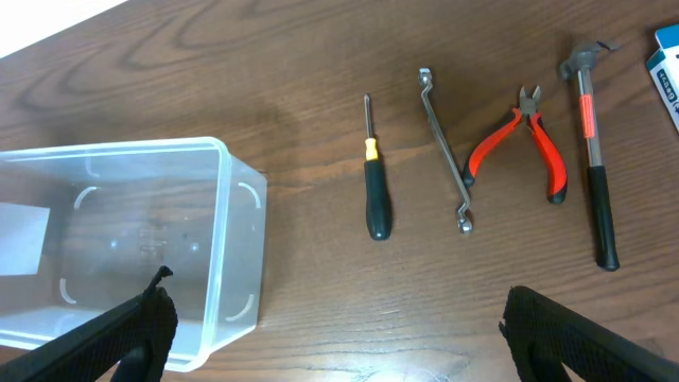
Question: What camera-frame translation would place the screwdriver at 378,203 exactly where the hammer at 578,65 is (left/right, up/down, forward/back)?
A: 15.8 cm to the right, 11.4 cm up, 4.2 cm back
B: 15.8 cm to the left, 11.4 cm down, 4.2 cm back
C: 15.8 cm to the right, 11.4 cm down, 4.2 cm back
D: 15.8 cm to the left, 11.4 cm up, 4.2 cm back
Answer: A

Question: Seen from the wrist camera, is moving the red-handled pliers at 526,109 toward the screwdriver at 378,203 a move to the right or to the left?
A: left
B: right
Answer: A

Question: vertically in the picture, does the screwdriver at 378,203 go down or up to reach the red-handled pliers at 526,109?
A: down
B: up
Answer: B

